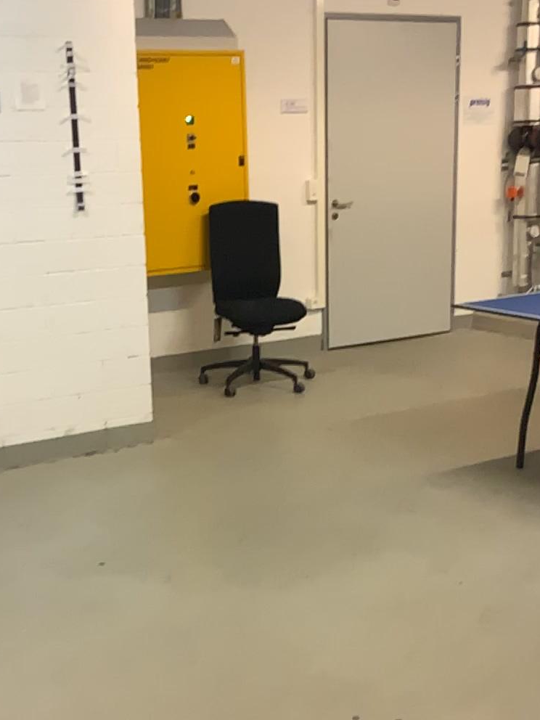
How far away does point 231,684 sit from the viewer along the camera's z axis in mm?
3225

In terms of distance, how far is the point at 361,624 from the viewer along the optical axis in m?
3.60

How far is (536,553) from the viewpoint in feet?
13.6

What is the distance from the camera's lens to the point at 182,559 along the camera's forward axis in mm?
4193

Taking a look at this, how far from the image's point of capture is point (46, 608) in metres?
3.77

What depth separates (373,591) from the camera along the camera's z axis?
385 cm

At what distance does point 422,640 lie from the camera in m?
3.47
